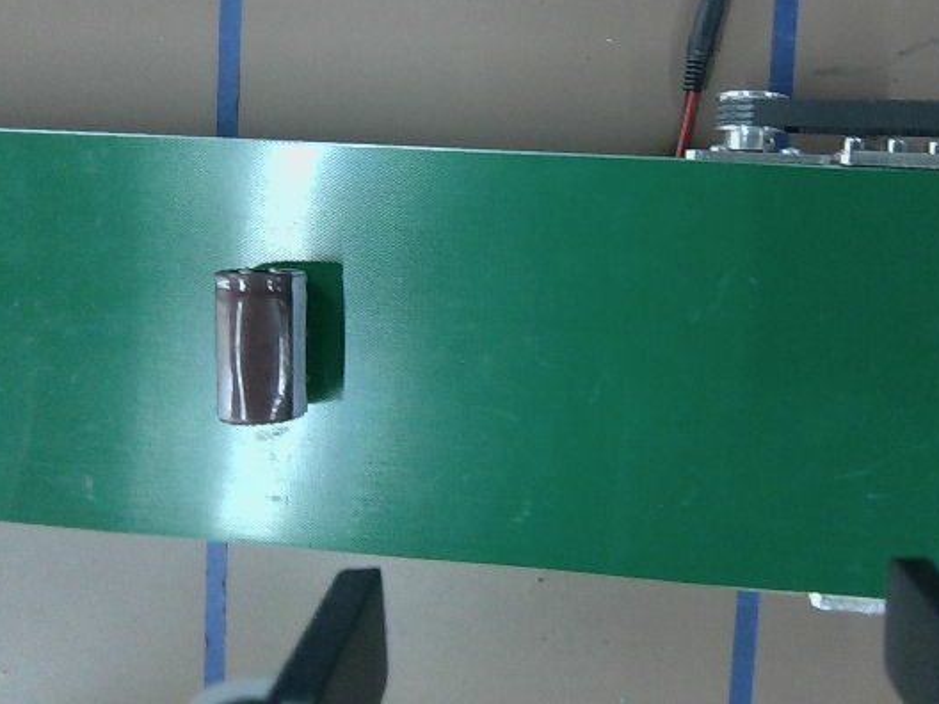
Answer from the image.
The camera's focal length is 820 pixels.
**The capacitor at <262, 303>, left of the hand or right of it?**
left

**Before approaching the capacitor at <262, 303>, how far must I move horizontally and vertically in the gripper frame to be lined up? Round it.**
left 12 cm and up 4 cm

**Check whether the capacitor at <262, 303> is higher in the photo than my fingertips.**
yes

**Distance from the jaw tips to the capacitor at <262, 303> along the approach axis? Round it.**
about 13 cm

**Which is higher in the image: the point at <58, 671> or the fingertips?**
the fingertips

